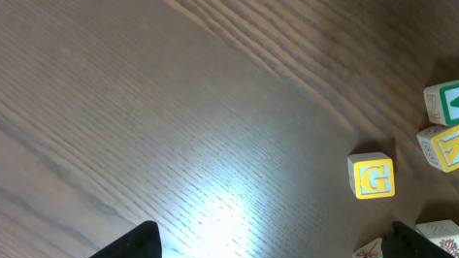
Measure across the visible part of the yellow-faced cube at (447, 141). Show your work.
Actual size ≈ 3.4 cm
Edge pixels: (441, 126), (458, 167)
Size in the image = sqrt((458 - 441)^2 + (167 - 126)^2) = 44 px
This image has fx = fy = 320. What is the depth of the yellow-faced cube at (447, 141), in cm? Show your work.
Distance = focal length * actual size / size in the image = 320 * 3.4 / 44 = 24.7 cm
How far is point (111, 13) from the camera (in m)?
0.28
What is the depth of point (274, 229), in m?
0.29
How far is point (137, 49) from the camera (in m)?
0.28
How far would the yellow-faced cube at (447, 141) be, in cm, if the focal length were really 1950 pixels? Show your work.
Distance = focal length * actual size / size in the image = 1950 * 3.4 / 44 = 150.7 cm
